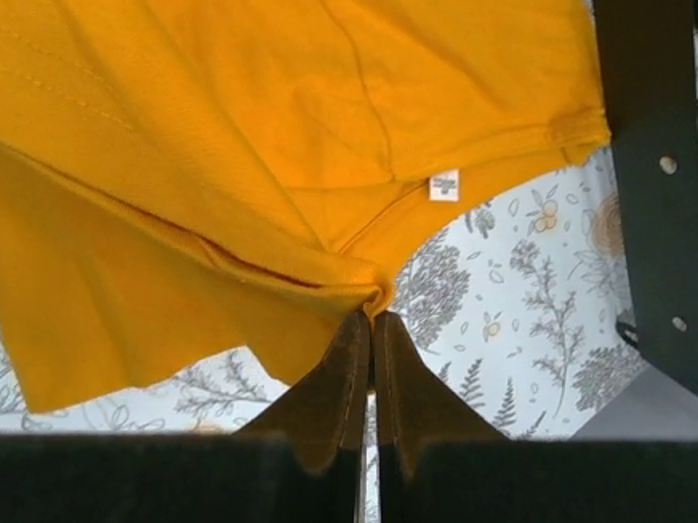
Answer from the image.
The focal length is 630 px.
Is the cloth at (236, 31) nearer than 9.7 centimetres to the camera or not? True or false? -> false
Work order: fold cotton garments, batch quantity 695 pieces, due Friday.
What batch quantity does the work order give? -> The work order gives a batch quantity of 695 pieces.
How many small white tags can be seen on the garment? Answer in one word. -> One
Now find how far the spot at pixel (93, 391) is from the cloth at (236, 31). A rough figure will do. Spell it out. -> fourteen centimetres
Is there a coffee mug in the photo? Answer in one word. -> No
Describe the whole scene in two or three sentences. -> A dark gripper is pinching the edge of a yellow-orange garment. The garment lies partly folded on a white surface printed with grey and tan plants and flowers. A dark flat piece with light round spots on it runs down the right side.
